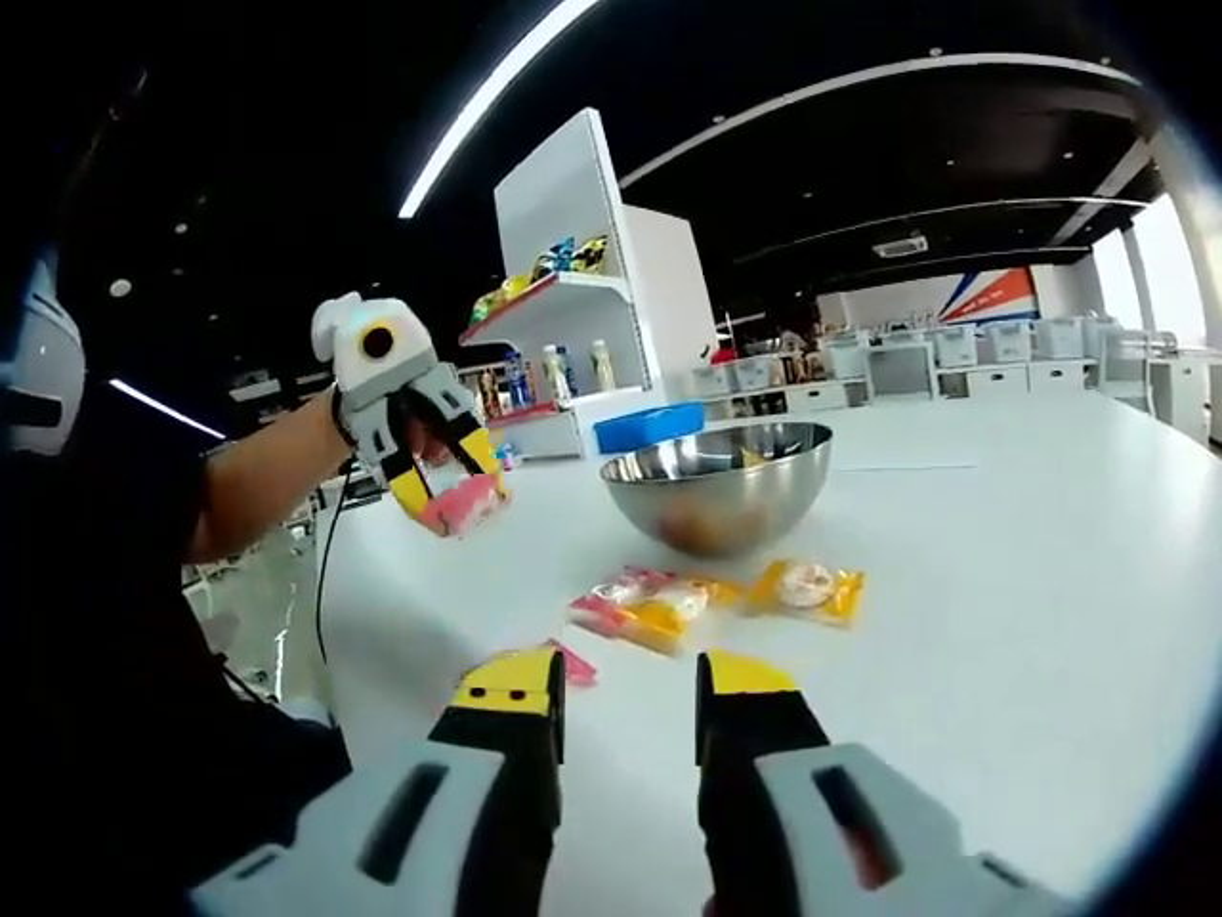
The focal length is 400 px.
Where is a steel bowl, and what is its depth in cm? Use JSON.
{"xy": [718, 486], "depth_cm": 25.0}
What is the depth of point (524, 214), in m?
1.507
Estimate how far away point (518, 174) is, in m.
1.474
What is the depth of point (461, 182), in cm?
237.0
